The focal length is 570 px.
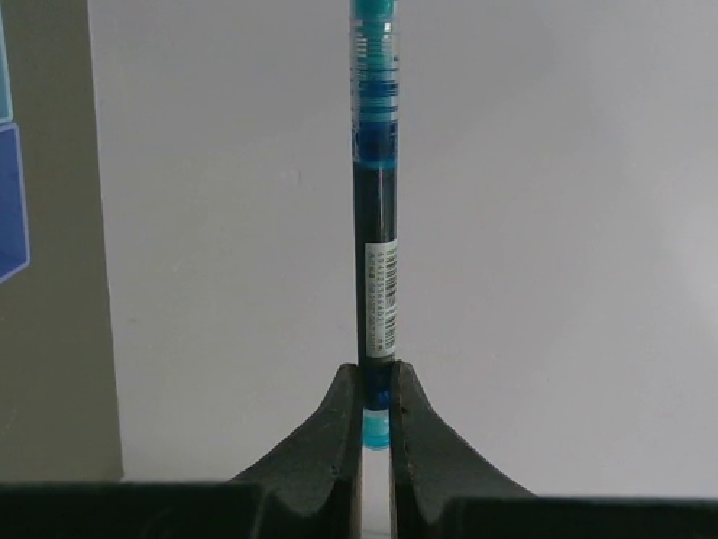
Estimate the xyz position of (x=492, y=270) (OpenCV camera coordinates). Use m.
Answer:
(0.124, 0.001, 0.521)

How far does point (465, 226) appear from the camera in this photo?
50.7 cm

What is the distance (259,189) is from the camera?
1.678 feet

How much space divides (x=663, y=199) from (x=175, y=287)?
1.488 feet

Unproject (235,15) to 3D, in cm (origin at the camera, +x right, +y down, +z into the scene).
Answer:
(-9.6, -19.7, 45.7)

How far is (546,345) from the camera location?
1.787 ft

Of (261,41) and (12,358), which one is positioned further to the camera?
(261,41)

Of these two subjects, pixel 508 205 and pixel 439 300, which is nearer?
pixel 508 205

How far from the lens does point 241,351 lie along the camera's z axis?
0.581 m

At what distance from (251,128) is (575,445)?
0.458 metres

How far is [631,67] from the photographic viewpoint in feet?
1.442

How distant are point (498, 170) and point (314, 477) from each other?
0.441m

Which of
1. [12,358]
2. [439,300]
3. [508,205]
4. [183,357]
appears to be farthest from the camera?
[183,357]

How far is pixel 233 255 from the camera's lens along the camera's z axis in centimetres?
53.9

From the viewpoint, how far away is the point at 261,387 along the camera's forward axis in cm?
59.8

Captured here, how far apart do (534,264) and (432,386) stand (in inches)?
6.50

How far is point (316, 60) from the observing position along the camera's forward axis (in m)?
0.464

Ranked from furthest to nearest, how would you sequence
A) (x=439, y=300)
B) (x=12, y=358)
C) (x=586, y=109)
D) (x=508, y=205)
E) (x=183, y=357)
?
(x=183, y=357) → (x=439, y=300) → (x=508, y=205) → (x=586, y=109) → (x=12, y=358)

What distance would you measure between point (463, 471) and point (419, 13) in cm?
43.0

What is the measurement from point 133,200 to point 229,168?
95mm

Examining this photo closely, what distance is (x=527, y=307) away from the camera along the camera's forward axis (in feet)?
1.743

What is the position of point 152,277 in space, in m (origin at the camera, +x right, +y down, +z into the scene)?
(-0.197, 0.008, 0.555)
